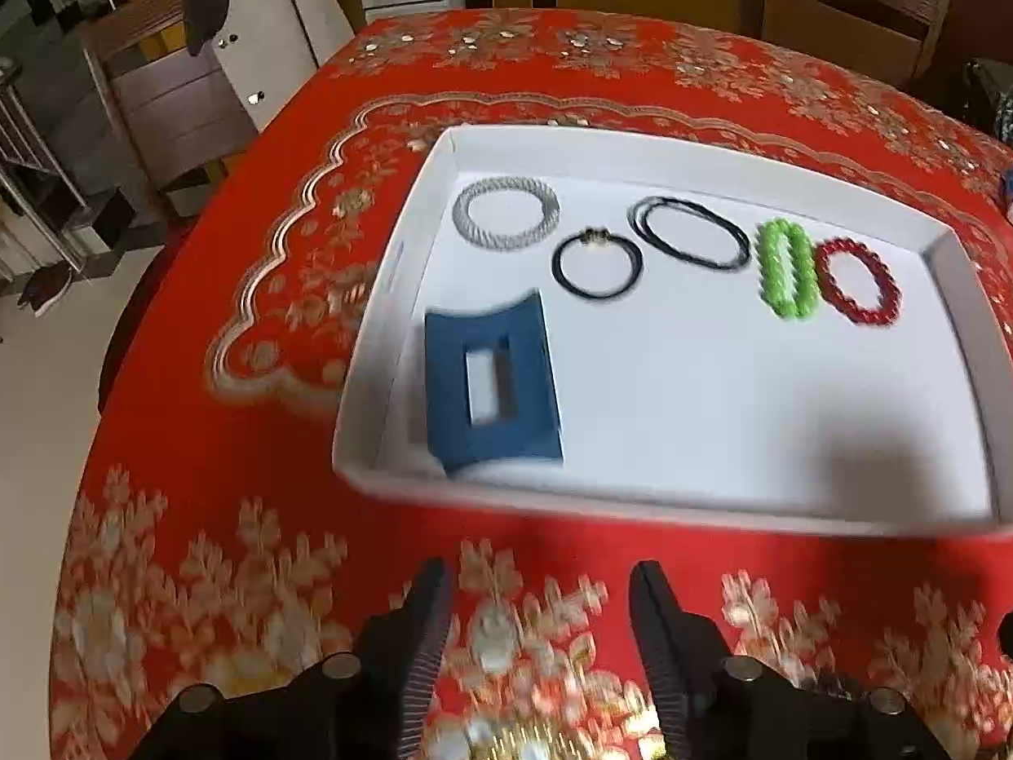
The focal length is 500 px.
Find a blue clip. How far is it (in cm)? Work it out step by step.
Location: (524, 431)
Opposite edges: (426, 392), (551, 374)
Size in the image = √((551 − 426)² + (392 − 374)²) = 126 px
Physical size ≈ 4.7 cm
Depth = focal length × physical size ÷ size in the image = 500 × 4.7 ÷ 126 = 18.7 cm
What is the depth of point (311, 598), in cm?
18.2
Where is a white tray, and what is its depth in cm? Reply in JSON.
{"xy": [705, 409], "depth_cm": 20.9}
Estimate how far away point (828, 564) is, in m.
0.19
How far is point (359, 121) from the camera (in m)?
0.30
